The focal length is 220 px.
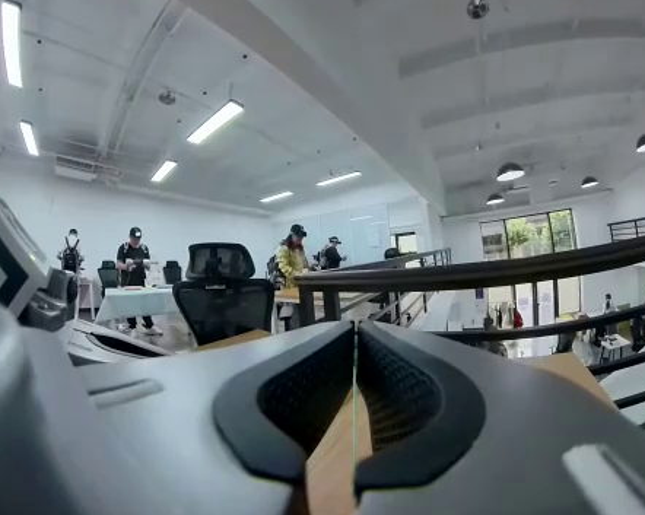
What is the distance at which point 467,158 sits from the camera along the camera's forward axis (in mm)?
4398

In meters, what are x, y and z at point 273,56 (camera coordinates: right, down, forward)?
(-0.321, -1.081, 0.918)

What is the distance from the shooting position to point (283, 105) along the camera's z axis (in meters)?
3.345

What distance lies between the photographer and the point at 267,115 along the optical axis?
358.5cm

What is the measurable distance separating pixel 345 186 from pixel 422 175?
2.625m

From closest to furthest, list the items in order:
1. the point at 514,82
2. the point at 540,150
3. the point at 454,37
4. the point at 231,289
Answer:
the point at 231,289
the point at 454,37
the point at 514,82
the point at 540,150

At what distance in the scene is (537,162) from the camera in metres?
3.777

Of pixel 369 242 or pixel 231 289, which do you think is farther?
pixel 369 242

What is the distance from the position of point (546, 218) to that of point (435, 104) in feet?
15.519

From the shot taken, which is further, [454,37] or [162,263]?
[162,263]

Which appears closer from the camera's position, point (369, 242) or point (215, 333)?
point (215, 333)

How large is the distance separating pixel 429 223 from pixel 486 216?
1927mm

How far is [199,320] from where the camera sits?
1126mm

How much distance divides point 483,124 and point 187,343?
661.8 cm

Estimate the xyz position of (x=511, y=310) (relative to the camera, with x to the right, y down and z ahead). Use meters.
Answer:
(5.835, 1.933, 5.480)

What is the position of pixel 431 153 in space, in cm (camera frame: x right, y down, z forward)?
(261.1, -248.9, 452.0)

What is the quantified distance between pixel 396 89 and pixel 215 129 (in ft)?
8.657

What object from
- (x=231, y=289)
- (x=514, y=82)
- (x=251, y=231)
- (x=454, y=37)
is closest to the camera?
(x=231, y=289)

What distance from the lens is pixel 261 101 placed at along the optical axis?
3.183 metres

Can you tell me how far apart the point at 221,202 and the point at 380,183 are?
4.404m

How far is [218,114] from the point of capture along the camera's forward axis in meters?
2.318

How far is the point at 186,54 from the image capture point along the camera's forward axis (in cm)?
198.4

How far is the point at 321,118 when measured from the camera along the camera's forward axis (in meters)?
3.763
